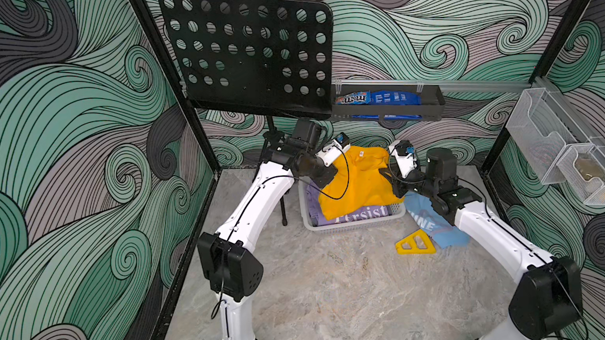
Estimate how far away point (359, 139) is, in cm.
118.0
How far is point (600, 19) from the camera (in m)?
0.746
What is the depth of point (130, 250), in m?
0.764
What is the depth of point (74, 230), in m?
0.604
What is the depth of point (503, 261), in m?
0.515
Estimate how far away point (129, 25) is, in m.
0.770
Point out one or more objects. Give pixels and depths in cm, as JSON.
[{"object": "black perforated music stand", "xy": [271, 57], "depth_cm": 69.5}, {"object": "blue snack packet", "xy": [384, 97], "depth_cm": 94.4}, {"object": "M&M's candy bag", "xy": [354, 98], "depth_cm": 93.2}, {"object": "yellow triangle ruler", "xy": [418, 242], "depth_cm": 99.8}]
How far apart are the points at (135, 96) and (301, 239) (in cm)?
64.8
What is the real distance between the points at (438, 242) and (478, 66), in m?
0.601
